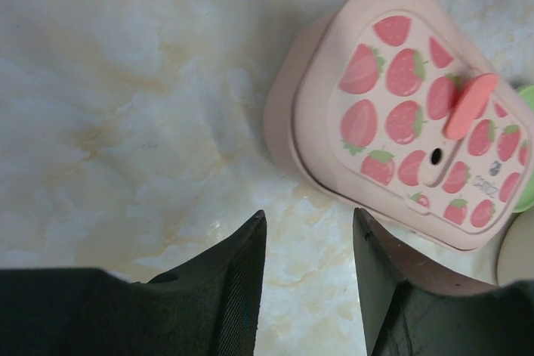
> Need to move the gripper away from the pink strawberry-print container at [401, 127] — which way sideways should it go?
left
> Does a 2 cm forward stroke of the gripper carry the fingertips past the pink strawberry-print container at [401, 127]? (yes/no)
No
